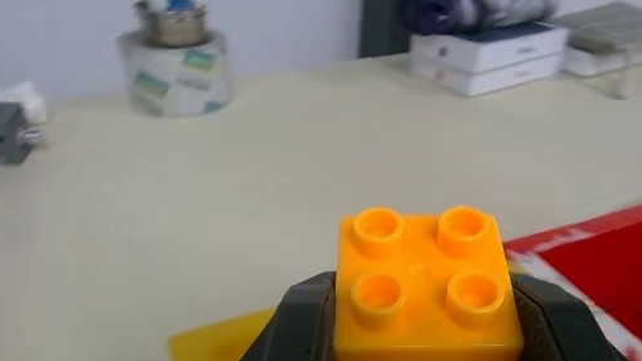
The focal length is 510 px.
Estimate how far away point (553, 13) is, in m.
0.641
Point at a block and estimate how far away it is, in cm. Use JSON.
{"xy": [426, 314], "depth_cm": 8.3}
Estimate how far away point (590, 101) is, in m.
0.561
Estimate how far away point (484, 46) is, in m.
0.520
